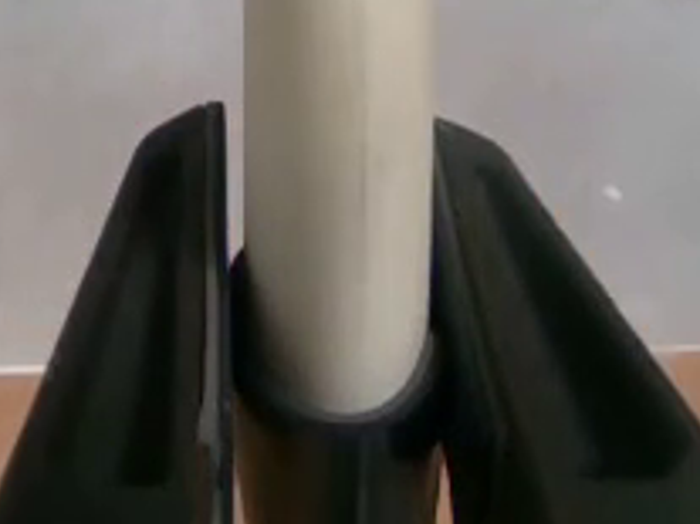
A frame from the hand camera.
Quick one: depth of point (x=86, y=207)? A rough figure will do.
693 mm
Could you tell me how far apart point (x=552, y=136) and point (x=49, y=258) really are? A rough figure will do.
346 mm
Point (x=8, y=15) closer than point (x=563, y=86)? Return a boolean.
True
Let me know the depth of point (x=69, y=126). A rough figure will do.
656 mm
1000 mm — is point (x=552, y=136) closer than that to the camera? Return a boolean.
True
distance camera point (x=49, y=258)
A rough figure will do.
710 mm
